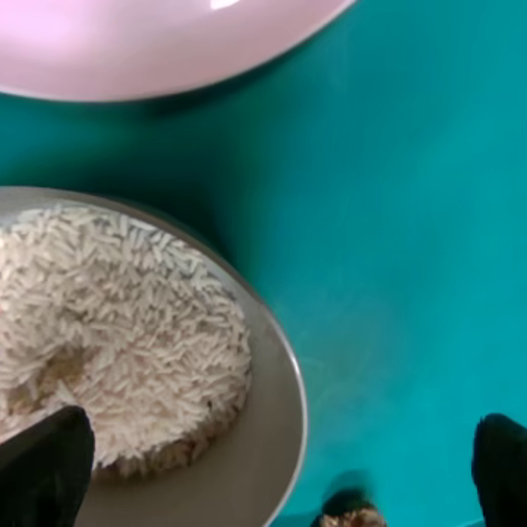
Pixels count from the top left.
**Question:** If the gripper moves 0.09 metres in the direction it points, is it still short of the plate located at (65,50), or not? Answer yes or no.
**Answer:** no

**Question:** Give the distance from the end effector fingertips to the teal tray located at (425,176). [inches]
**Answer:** 3.7 inches

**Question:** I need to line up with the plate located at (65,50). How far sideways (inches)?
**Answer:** left by 2.1 inches

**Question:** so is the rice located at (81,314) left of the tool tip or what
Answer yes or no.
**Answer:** yes

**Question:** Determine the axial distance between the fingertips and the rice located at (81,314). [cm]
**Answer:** 4.5 centimetres

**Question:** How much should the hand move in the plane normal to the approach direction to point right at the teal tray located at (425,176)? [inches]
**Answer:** right by 1.8 inches; up by 1.2 inches

